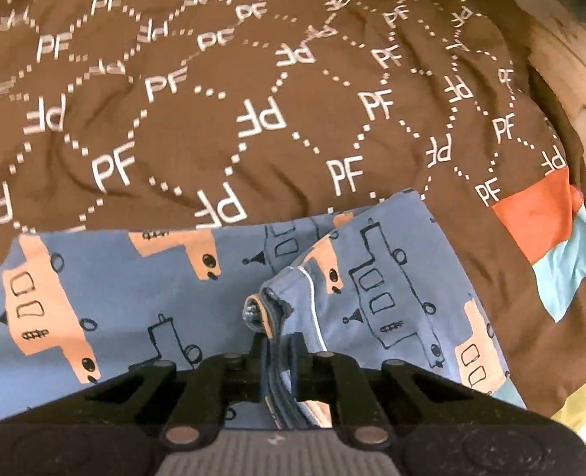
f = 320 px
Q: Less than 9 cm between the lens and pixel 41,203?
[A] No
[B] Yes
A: [A] No
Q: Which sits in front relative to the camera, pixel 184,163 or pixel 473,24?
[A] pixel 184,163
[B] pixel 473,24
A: [A] pixel 184,163
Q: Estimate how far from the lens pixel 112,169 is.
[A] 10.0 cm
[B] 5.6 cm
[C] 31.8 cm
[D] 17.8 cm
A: [D] 17.8 cm
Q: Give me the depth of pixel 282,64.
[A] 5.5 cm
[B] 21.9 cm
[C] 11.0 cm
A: [B] 21.9 cm
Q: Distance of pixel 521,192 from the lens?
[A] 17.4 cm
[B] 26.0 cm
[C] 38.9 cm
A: [B] 26.0 cm
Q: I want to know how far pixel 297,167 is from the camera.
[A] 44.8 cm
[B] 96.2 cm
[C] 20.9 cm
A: [C] 20.9 cm
